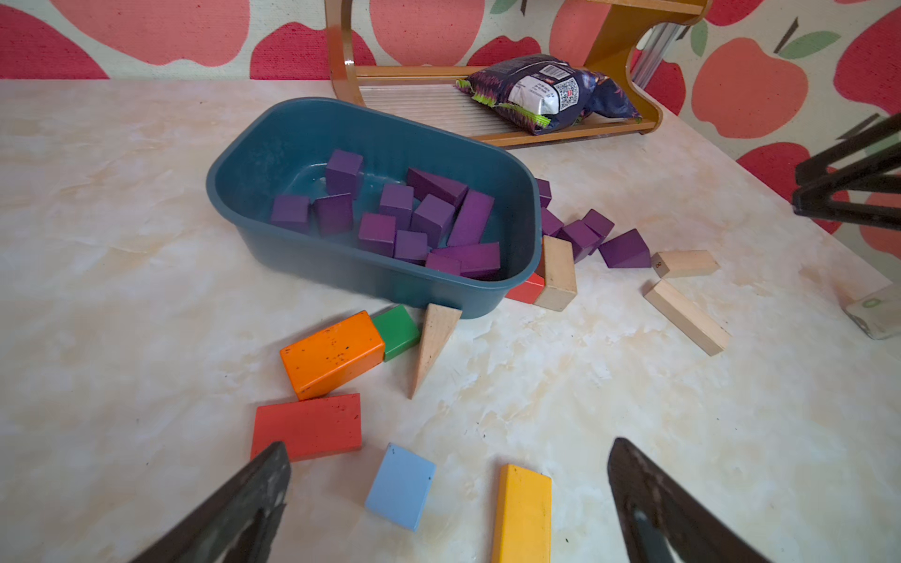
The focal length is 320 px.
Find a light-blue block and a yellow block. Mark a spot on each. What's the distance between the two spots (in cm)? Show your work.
Light-blue block: at (400, 485), depth ≈ 16.7 cm
Yellow block: at (520, 511), depth ≈ 18.4 cm
Difference in the image plane ≈ 7.2 cm
Depth difference = 18.4 - 16.7 = 1.7 cm
Distance = √(difference in the image plane² + depth difference²) = √(7.2² + 1.7²) = 7.4 cm
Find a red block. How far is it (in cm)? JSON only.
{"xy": [306, 423], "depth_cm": 18.8}
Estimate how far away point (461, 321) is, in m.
0.266
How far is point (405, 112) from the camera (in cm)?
43.3
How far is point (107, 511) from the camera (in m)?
0.161
